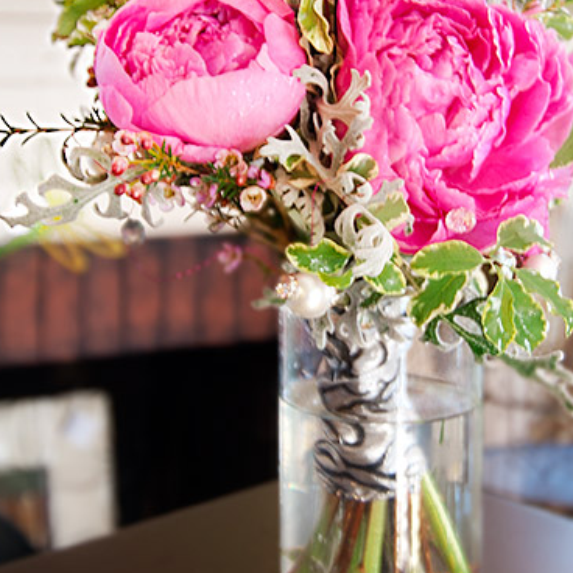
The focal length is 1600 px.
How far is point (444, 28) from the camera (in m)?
0.721
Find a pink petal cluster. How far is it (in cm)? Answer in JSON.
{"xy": [456, 101], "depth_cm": 71.2}
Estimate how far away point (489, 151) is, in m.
0.723
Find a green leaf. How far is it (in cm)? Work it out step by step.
Location: (499, 316)
Endpoints: (500, 277), (500, 352)
Size in pixels = 352 - 277 = 75 px
Real size ≈ 3.3 cm
Distance from the camera = focal length × real size / size in pixels = 1600 × 3.3 / 75 = 70.4 cm
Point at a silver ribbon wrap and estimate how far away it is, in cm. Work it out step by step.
Location: (365, 411)
Endpoints: (355, 310), (371, 499)
Size in pixels = √((371 - 355)² + (499 - 310)²) = 190 px
Real size ≈ 9.5 cm
Distance from the camera = focal length × real size / size in pixels = 1600 × 9.5 / 190 = 80.0 cm
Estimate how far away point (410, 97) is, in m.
0.707
